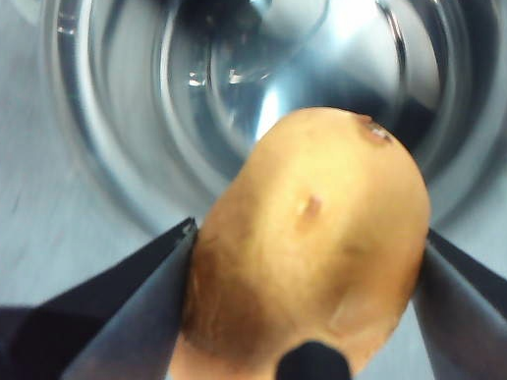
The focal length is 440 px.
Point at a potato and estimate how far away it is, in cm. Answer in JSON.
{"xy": [309, 234], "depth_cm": 8.9}
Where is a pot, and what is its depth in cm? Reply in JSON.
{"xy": [300, 37], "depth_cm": 30.9}
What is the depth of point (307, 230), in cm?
8.9
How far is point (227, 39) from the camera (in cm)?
31.1
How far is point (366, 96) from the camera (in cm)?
30.7
